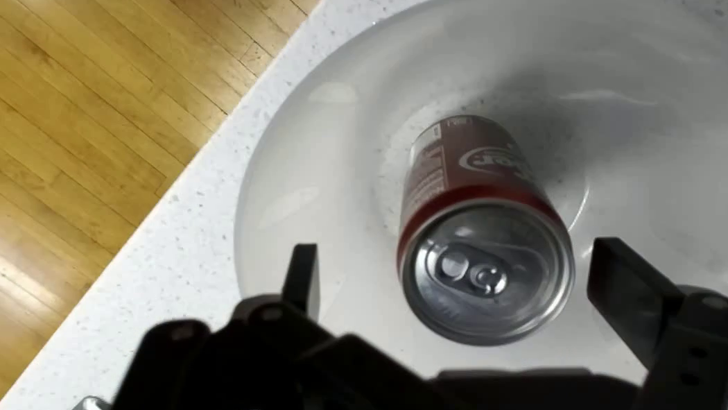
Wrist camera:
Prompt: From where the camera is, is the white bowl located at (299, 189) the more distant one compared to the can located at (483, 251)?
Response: Yep

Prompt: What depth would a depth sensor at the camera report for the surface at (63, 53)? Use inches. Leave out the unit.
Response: 44.4

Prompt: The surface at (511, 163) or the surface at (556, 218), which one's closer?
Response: surface at (556, 218)

